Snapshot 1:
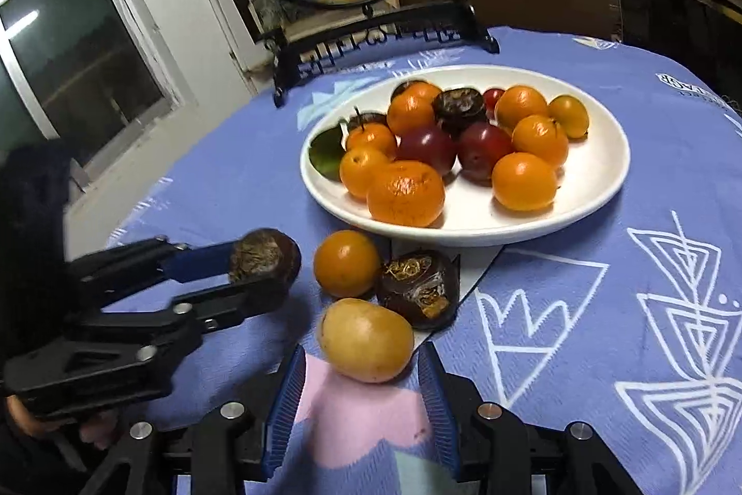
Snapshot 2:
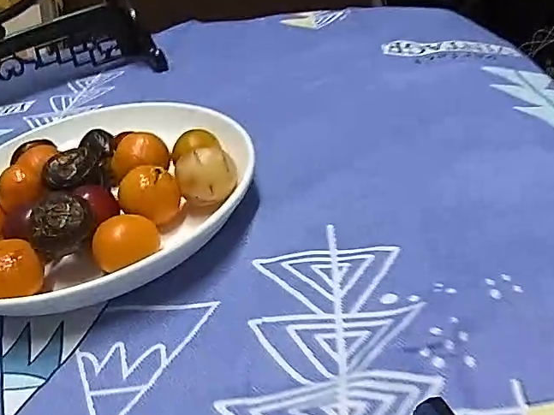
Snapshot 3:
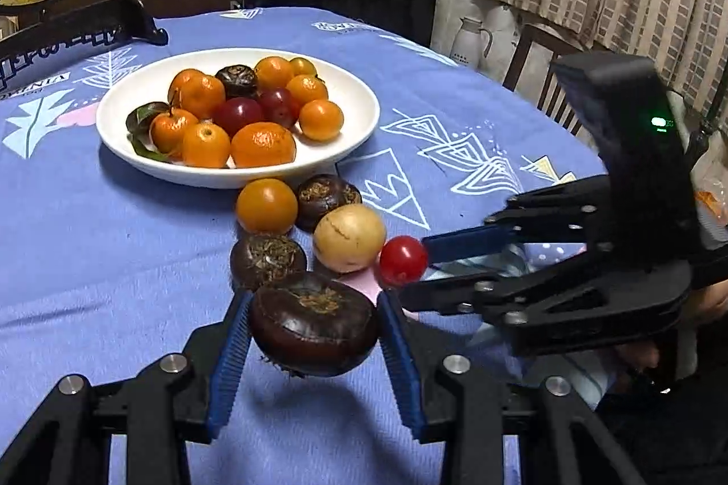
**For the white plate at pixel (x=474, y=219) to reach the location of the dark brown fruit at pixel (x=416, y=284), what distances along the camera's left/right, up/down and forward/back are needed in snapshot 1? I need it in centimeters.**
Left by 4.2 cm, down by 3.8 cm and back by 3.4 cm.

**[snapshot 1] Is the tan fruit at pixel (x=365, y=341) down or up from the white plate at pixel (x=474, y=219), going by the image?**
Down.

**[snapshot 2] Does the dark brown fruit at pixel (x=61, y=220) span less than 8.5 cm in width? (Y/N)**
Y.

